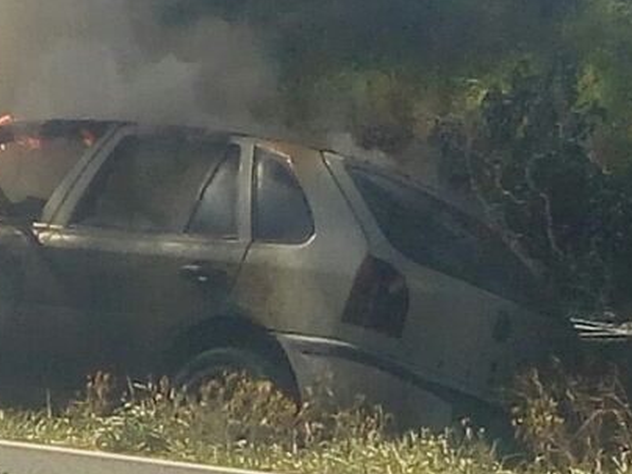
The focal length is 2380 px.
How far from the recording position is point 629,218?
15511mm

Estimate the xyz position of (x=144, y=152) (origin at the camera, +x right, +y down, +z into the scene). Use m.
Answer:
(-0.80, -0.39, 11.05)

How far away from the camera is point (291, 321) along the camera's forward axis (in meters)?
10.5

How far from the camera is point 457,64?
1818 centimetres

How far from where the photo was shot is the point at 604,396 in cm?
1080

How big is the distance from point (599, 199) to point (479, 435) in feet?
16.8

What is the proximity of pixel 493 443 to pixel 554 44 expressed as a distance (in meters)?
8.15

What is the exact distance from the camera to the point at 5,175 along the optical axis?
11115 millimetres

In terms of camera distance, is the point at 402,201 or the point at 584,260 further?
the point at 584,260

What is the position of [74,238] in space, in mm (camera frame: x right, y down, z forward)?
(-1106, 8, 10867)

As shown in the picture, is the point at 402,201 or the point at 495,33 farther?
the point at 495,33

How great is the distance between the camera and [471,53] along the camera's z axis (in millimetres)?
18346

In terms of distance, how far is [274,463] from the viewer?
33.8 feet

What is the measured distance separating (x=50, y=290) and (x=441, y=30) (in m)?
8.46

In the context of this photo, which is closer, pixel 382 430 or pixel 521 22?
pixel 382 430

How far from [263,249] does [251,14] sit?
8919mm

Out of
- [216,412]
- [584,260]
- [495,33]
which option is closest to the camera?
[216,412]

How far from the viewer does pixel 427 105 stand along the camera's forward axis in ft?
57.1

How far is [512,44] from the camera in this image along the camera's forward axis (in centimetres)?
1832

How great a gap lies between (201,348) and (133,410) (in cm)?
43

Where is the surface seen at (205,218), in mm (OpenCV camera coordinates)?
(-499, -85, 10787)

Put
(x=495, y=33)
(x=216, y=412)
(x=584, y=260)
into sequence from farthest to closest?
(x=495, y=33)
(x=584, y=260)
(x=216, y=412)

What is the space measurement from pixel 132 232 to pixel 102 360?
1.97 feet
